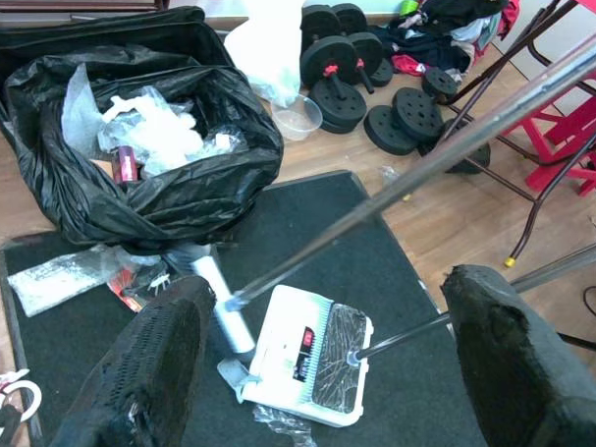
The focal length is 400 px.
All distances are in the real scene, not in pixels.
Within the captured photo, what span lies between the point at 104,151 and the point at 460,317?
0.89 meters

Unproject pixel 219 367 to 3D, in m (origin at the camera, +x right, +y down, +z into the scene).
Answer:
(-0.165, 0.304, 0.842)

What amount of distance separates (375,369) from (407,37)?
1426 millimetres

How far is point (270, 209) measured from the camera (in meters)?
1.10

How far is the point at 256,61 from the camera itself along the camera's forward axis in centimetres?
123.8

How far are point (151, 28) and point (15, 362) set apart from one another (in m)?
0.72

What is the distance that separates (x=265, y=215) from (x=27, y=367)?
60.3 cm

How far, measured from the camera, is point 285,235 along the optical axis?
1071 mm

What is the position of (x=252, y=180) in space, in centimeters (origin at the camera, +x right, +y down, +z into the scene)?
(-10.4, -10.2, 92.8)

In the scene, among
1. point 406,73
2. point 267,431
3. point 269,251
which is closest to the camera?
point 267,431

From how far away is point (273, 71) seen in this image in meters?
1.25

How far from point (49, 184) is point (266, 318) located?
0.51 meters

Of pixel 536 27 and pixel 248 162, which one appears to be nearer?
pixel 248 162

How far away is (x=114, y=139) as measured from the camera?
2.791ft

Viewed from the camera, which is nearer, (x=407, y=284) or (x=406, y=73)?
(x=407, y=284)

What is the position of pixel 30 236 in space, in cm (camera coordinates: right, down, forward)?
(-55.7, 2.6, 84.0)

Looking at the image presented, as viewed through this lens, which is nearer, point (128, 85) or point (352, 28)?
point (128, 85)

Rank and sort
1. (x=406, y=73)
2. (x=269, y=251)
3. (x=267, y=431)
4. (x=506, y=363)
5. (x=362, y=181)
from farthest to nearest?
(x=406, y=73)
(x=362, y=181)
(x=269, y=251)
(x=267, y=431)
(x=506, y=363)

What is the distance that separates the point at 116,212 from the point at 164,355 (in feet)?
2.28

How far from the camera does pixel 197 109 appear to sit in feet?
3.20

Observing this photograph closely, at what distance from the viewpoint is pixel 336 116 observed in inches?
51.77

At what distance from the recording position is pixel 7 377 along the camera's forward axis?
70.3 cm

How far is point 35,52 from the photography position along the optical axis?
2.498ft
